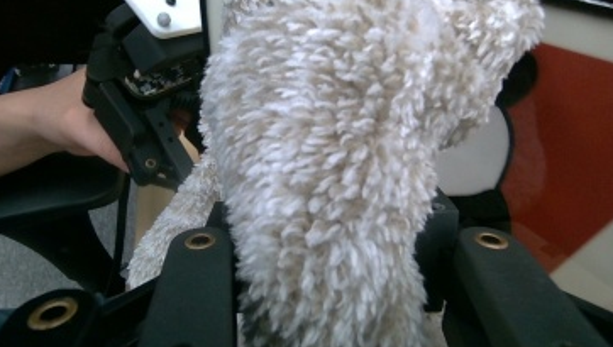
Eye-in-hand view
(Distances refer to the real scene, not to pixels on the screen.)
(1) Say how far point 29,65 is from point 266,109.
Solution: ~62.1 in
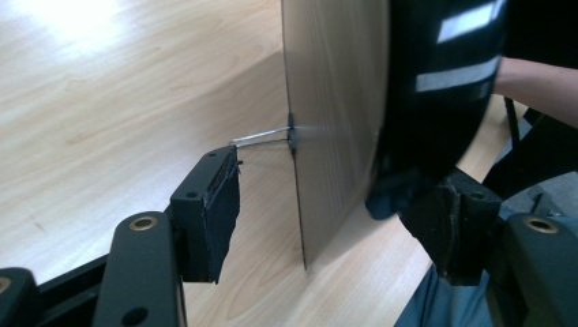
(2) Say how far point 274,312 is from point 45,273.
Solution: ~7.7 in
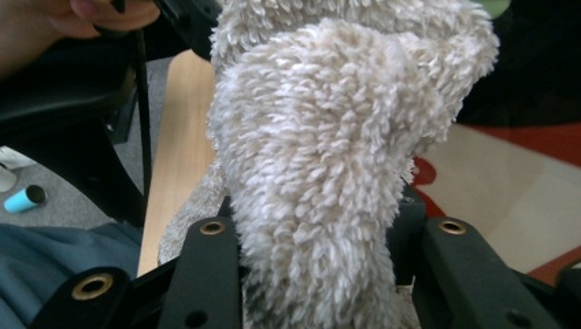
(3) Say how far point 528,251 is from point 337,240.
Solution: ~8.0 in
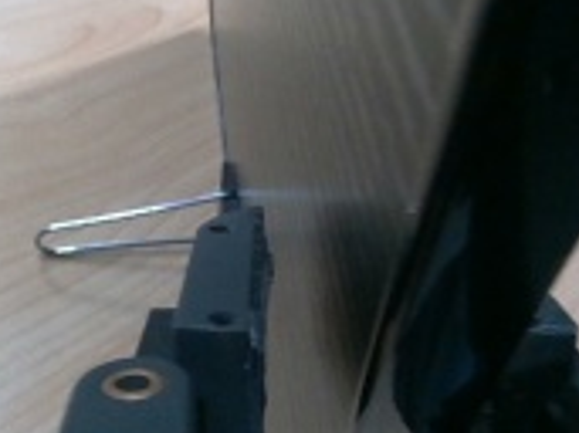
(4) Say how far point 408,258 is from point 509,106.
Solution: ~0.7 in
